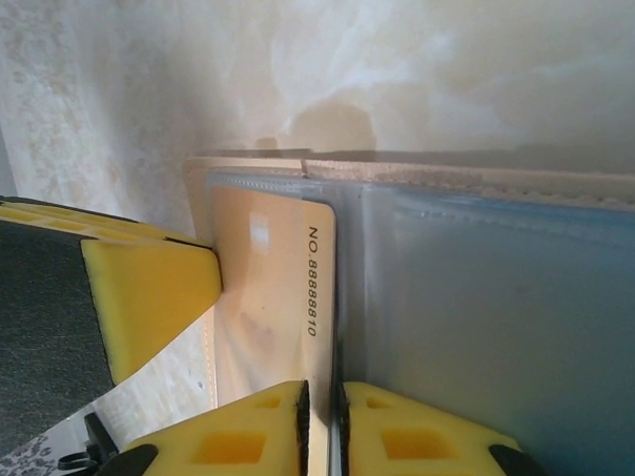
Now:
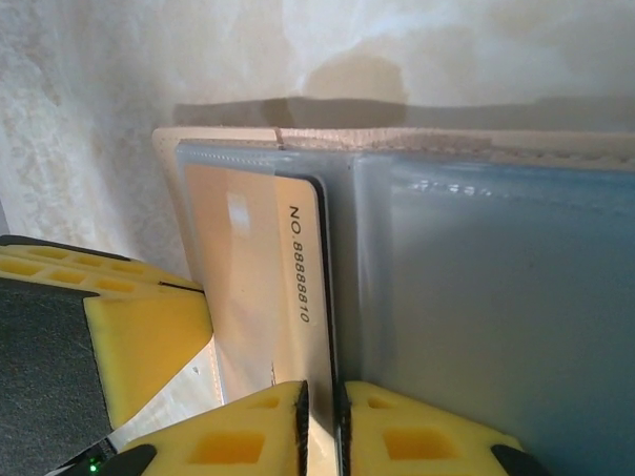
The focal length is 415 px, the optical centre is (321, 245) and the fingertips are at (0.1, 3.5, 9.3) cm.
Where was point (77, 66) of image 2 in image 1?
[95, 96]
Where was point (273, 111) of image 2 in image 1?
[265, 148]
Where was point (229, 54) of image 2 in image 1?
[227, 97]
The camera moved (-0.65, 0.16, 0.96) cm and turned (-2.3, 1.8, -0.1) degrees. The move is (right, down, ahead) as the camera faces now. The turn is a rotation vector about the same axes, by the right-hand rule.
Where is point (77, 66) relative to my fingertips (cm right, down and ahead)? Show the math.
Same point in image 1: (95, 96)
Lens distortion: small
With the camera's turn undone = (95, 96) rotated by (2.3, -1.8, 0.1) degrees = (74, 74)
Disparity in y = 74 - 66 = 8 px, too small to triangulate
Depth by eye: about 17.8 cm
Right of the camera: about -10.6 cm
Down from the camera: about -7.8 cm
Offset = (right, down, depth) - fingertips = (-10.6, -7.8, 17.8) - (0.1, 3.5, 9.3) = (-10.7, -11.3, 8.5) cm
Is that point where the fingertips would close? no
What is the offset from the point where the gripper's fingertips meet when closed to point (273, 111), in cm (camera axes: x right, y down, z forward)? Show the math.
Same point in image 1: (265, 148)
Lens distortion: small
With the camera's turn undone = (265, 148) rotated by (2.3, -1.8, 0.1) degrees = (251, 130)
Disparity in x = 251 - 273 = -22 px
Pixels from centre = 251 - 321 = -70 px
Depth = (focal length * move right - pixels from centre * move ahead) / disparity = (415 * (-0.65) - (-70) * 0.96) / (-22) = (-269.75 - (-67.2)) / (-22) = -202.55 / (-22) = 9.2 cm
Right of the camera = (x - centre x) * depth / focal length = (273 - 321) * 9.2 / 415 = -1.1 cm
Down from the camera = (y - centre y) * depth / focal length = (111 - 245) * 9.2 / 415 = -3.0 cm
Offset = (right, down, depth) - fingertips = (-1.1, -3.0, 9.2) - (0.1, 3.5, 9.3) = (-1.2, -6.5, -0.1) cm
Is that point where the fingertips would close? no
